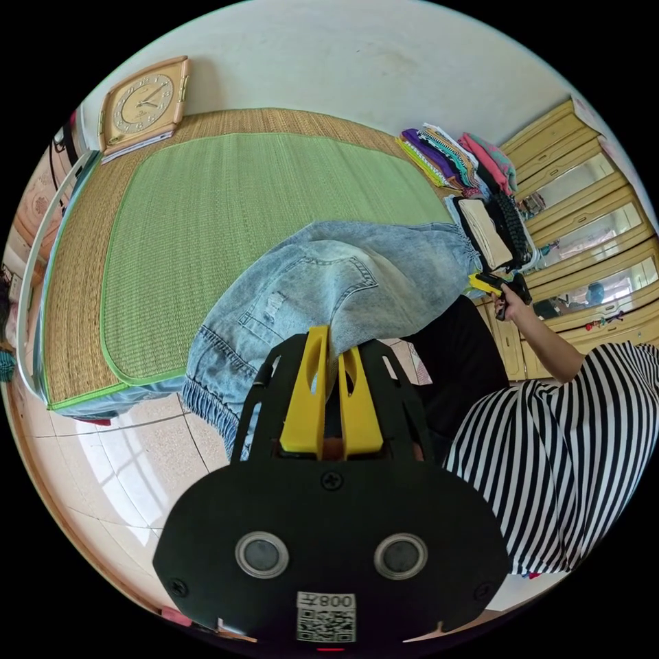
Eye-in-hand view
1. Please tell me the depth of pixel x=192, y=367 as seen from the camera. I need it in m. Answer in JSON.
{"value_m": 0.257}
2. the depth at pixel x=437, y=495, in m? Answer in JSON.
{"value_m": 0.041}
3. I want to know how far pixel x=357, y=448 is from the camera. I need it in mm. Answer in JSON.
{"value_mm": 61}
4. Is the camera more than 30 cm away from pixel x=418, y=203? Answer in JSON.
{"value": true}
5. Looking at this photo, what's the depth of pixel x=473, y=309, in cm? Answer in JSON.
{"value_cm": 53.9}
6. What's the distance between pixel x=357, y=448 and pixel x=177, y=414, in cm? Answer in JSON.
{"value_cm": 103.8}
